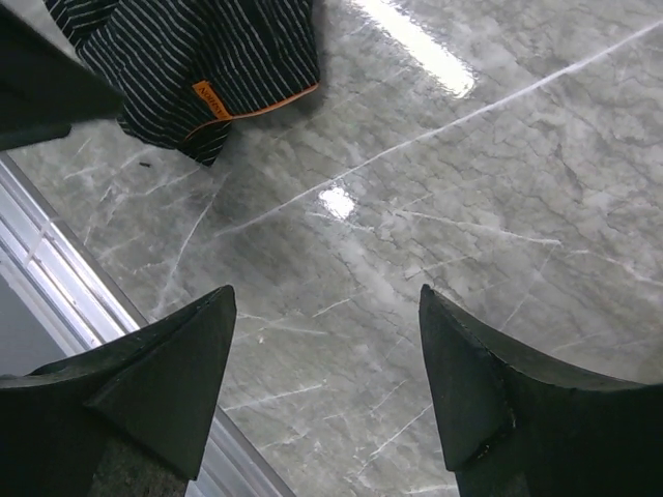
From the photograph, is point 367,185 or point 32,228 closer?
point 367,185

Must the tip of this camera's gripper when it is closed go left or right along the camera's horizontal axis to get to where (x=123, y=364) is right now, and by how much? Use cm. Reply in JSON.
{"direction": "left", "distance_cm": 3.7}

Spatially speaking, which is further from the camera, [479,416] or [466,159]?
[466,159]

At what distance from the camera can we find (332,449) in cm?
29.5

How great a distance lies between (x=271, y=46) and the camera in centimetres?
23.9

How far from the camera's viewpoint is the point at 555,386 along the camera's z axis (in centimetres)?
6.0

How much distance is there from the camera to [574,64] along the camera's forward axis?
20.7 centimetres

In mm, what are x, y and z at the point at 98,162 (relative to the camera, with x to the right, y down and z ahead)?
(-193, -68, 323)

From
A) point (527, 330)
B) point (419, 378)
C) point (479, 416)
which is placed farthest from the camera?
point (419, 378)

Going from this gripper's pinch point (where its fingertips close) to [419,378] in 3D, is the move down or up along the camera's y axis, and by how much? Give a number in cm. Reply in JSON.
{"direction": "down", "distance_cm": 6.7}

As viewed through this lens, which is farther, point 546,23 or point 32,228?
point 32,228

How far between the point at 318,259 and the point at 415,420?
0.125 m

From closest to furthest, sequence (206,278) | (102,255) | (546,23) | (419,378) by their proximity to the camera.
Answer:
(546,23) < (419,378) < (206,278) < (102,255)

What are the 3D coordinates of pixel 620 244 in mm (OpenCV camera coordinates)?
(148, -1, 213)

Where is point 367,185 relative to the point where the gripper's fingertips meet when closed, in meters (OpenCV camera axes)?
(0.022, -0.056, 0.104)

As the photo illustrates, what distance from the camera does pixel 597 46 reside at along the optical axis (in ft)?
0.663

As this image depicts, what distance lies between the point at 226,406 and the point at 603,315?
270mm

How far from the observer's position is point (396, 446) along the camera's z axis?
0.277 meters

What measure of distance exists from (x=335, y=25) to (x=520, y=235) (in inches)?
6.50

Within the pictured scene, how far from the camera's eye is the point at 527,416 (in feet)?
0.202

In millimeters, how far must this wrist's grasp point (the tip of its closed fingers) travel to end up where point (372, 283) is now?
117

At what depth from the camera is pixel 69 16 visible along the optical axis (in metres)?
0.258

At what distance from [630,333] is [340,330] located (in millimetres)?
168

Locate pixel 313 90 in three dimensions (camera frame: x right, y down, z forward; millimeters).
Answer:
(-16, -98, 255)

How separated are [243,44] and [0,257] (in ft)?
1.065

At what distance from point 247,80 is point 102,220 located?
183 mm

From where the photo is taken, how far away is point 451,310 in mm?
118
